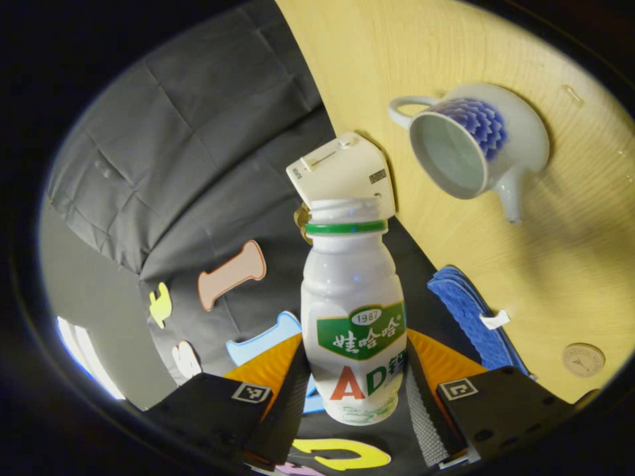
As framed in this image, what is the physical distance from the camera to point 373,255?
3.65 inches

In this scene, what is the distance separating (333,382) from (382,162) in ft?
1.117

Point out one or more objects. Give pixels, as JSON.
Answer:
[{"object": "water bottle", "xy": [353, 317]}, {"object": "bench", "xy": [588, 264]}]

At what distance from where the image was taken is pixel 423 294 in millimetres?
445

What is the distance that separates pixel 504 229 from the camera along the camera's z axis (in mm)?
154

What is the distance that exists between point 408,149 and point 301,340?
0.276 metres

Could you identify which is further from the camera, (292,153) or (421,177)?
(292,153)

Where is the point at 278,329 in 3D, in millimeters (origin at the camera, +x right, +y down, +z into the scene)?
(-111, 275, 512)

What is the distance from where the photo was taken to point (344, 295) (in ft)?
0.286

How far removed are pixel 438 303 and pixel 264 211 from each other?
0.588 meters

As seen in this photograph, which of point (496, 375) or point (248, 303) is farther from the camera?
point (248, 303)

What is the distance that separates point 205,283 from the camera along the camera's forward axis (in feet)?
2.201

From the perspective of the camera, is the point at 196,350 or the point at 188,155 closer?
the point at 188,155

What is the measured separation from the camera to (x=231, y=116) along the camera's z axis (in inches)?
18.08

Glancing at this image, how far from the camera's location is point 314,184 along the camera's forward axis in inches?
12.62

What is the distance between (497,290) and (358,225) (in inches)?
11.77

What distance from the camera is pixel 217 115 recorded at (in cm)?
45.9

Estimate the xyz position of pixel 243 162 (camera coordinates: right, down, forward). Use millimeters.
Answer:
(-250, -276, 621)
